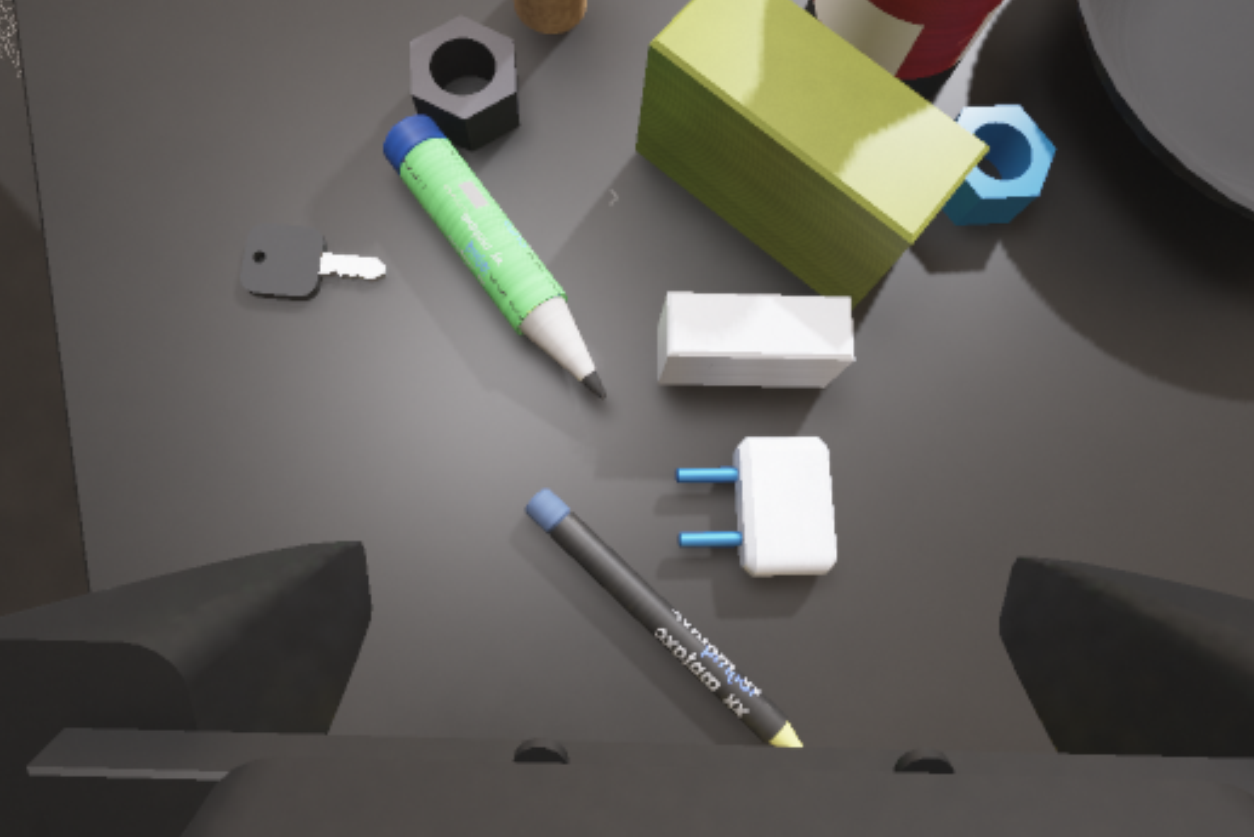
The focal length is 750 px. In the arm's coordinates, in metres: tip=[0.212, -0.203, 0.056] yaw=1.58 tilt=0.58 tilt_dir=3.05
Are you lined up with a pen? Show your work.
Pen: at (663, 619)
Going straight down, the gripper lands at: (638, 598)
Gap right in the image ≈ 0.008 m
Gap up in the image ≈ -0.006 m
Image right, in the arm's axes = (cos(yaw), sin(yaw)) = (cos(1.58), sin(1.58)) = (-0.009, 1.000)
Image up, in the arm's axes = (-sin(yaw), cos(yaw)) = (-1.000, -0.009)
Move = gap right × image right + gap up × image up = 0.008 × (-0.009, 1.000) + (-0.006) × (-1.000, -0.009) = (0.006, 0.008) m
New position = tip + move = (0.212, -0.203) + (0.006, 0.008) = (0.218, -0.195) m
Distance to move = √(0.006² + 0.008²) = 0.010 m
Lined up (within 0.02 m)? 0.010 < 0.02, so yes
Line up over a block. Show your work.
Block: at (753, 340)
Going straight down, the gripper lands at: (638, 598)
Gap right in the image ≈ 0.030 m
Gap up in the image ≈ 0.071 m
Image right, in the arm's axes = (cos(yaw), sin(yaw)) = (cos(1.58), sin(1.58)) = (-0.009, 1.000)
Image up, in the arm's axes = (-sin(yaw), cos(yaw)) = (-1.000, -0.009)
Move = gap right × image right + gap up × image up = 0.030 × (-0.009, 1.000) + 0.071 × (-1.000, -0.009) = (-0.071, 0.029) m
New position = tip + move = (0.212, -0.203) + (-0.071, 0.029) = (0.141, -0.174) m
Distance to move = √((-0.071)² + 0.029²) = 0.077 m
Lined up before moving (within 0.02 m)? 0.077 ≥ 0.02, so no
